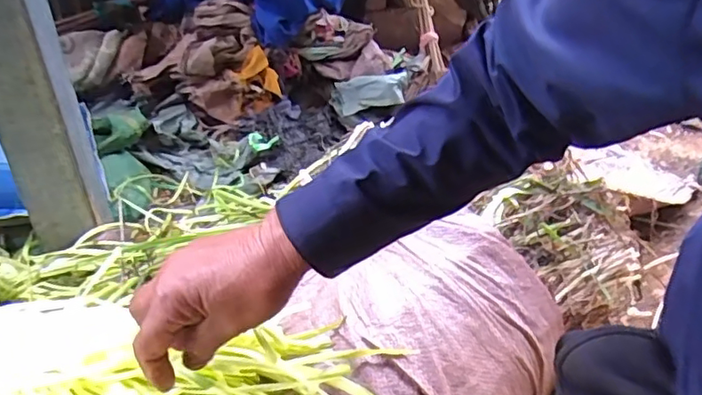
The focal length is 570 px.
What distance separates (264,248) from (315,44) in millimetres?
1065

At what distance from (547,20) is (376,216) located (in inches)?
7.01

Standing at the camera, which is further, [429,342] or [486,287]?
[486,287]

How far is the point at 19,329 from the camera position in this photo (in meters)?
0.586

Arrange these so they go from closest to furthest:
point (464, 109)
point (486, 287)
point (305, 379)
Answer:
point (464, 109)
point (305, 379)
point (486, 287)

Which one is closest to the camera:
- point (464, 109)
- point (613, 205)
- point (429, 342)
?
point (464, 109)

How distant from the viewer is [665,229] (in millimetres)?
1074

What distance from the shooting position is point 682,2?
0.219 m

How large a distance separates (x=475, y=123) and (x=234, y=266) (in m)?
0.201

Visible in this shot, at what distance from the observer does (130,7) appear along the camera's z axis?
1.452m

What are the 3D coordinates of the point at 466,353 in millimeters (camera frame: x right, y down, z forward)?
(110, 148, 550)

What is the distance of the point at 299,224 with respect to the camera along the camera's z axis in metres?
0.414

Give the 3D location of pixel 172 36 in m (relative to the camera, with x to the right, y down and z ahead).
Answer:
(-0.471, -0.426, 1.499)

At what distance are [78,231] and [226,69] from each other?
25.34 inches

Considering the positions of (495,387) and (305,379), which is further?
(495,387)

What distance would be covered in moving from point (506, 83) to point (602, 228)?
16.07 inches

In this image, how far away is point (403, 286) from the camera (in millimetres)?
585

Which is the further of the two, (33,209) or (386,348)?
(33,209)

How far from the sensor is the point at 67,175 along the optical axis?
0.753 metres

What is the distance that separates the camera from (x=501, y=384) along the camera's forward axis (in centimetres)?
55.0

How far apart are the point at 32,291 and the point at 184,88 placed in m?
0.720

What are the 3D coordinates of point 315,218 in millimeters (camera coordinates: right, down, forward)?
(-25, 15, 411)

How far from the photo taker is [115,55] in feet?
4.639
